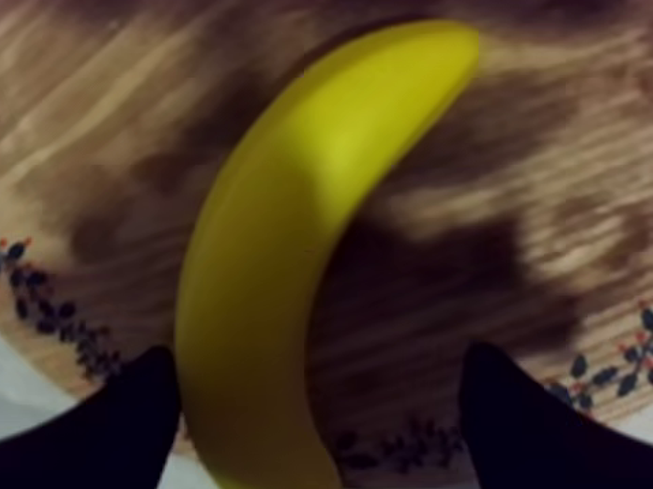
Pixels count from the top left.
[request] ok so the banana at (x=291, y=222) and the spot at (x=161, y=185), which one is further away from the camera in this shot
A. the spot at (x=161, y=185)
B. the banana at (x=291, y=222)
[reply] A. the spot at (x=161, y=185)
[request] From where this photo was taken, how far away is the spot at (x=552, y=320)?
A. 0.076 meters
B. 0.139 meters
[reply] B. 0.139 meters
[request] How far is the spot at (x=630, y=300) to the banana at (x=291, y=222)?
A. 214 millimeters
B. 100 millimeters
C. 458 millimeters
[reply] B. 100 millimeters
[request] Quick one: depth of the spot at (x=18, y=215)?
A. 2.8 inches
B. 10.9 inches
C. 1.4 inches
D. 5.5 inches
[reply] D. 5.5 inches
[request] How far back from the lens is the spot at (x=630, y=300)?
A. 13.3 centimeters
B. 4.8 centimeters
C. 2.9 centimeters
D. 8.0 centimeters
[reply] A. 13.3 centimeters
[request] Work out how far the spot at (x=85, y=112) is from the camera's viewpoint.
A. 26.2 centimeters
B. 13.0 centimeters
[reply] B. 13.0 centimeters
